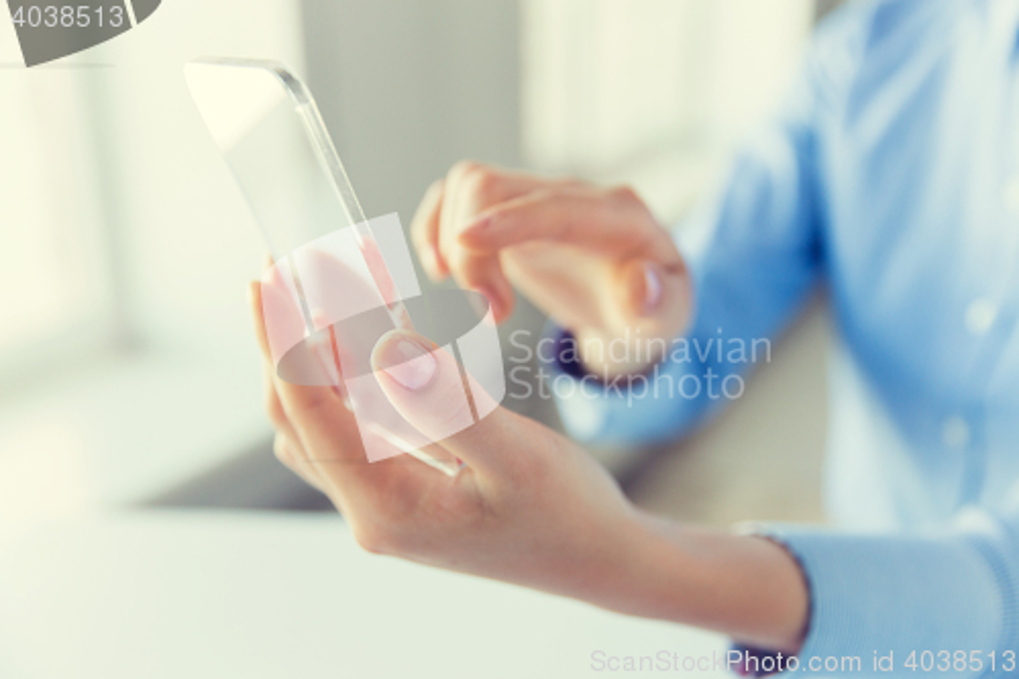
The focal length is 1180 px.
Prompt: Is the transparent smartphone near (312, 233) less than 20 inches from the camera? Answer in JSON.
Response: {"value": true}

Prompt: How far does the surface at (852, 573) lie from the point of view of this shot? Report lengths in inches. Answer in JSON.
Response: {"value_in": 18.1}

Prompt: If I'm looking through this camera, how far away is the surface at (592, 523)? Report lengths in inches. Answer in JSON.
Response: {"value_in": 14.7}

Prompt: How far away from the viewer does the surface at (950, 584) sit? Report lengths in inches. Answer in JSON.
Response: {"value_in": 18.5}

Prompt: What's the depth of the surface at (537, 492) in this frame? Report lengths in inches. Answer in JSON.
Response: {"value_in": 13.9}

